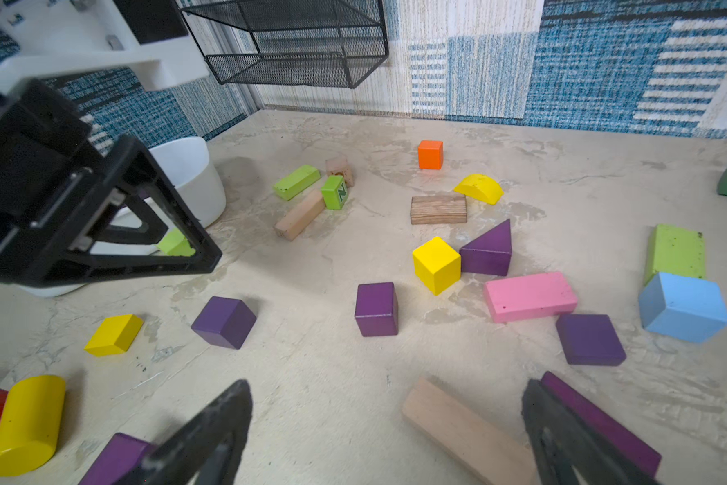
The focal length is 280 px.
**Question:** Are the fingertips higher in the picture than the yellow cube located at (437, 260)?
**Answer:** No.

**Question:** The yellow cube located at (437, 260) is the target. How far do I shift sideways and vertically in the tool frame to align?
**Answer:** To line the gripper up with the yellow cube located at (437, 260) in its own frame, it should move 1.6 inches to the right and 1.1 inches down.

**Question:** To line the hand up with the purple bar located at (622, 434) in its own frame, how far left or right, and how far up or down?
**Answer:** To center the purple bar located at (622, 434) on the tool axis, the gripper moves 5.0 inches to the right and 2.6 inches down.

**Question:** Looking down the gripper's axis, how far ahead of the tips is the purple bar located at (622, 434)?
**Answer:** Along the gripper's pointing direction, the purple bar located at (622, 434) lies ahead of the fingertips by 1.2 inches.

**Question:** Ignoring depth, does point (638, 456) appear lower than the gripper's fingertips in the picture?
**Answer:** Yes.

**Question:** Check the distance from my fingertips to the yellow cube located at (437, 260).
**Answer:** The separation between the fingertips and the yellow cube located at (437, 260) measures 5.8 inches.

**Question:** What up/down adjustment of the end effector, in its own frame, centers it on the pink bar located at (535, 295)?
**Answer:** In the gripper's frame, the vertical correction needed to align with the pink bar located at (535, 295) is 1.6 inches down.

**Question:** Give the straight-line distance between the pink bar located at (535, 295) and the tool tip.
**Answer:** The Euclidean distance from the gripper fingertips to the pink bar located at (535, 295) is 6.5 inches.

